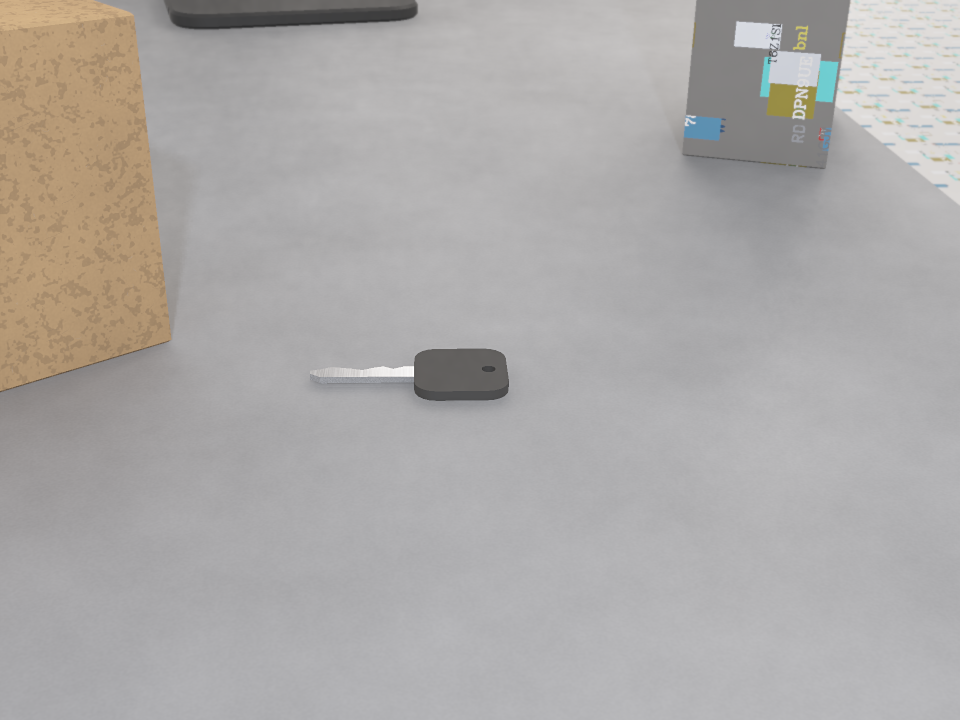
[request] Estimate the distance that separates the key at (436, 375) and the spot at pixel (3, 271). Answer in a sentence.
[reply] I get 119 mm.
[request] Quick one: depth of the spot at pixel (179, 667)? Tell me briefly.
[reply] Roughly 227 mm.
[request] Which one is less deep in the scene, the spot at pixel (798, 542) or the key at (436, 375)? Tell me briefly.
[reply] The spot at pixel (798, 542).
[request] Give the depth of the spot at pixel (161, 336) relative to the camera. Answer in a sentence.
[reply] It's about 352 mm away.
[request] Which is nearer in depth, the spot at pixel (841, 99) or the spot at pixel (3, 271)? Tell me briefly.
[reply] Closer: the spot at pixel (3, 271)
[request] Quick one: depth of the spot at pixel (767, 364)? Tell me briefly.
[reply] 347 mm.
